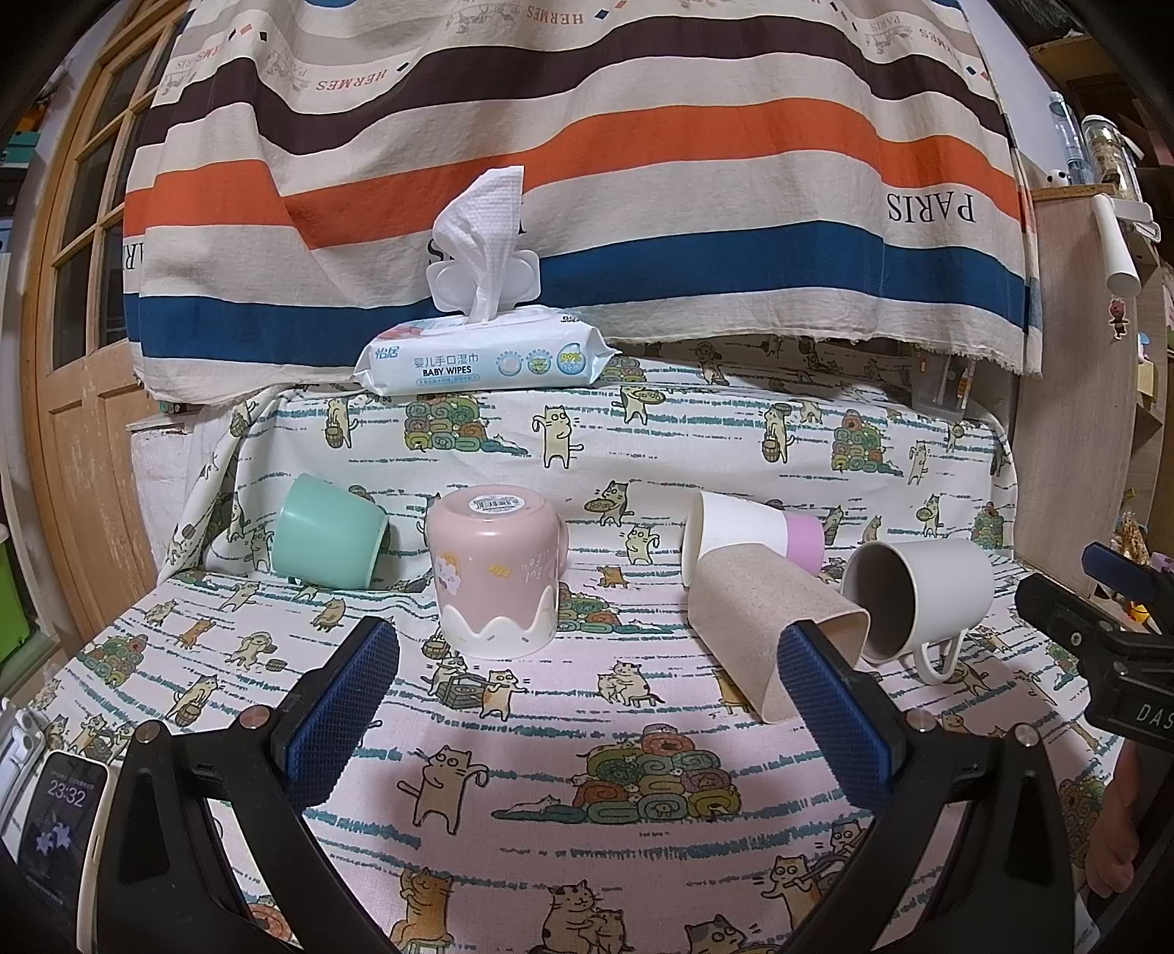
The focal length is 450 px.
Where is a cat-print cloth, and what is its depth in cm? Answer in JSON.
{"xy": [593, 793], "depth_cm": 17.3}
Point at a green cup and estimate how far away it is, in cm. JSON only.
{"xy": [328, 534], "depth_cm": 32.1}
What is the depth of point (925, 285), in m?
0.36
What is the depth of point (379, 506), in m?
0.39
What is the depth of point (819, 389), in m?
0.46
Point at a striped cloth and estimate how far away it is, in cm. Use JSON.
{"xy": [735, 166], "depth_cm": 33.7}
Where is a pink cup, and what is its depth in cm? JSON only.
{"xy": [495, 538], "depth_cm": 24.6}
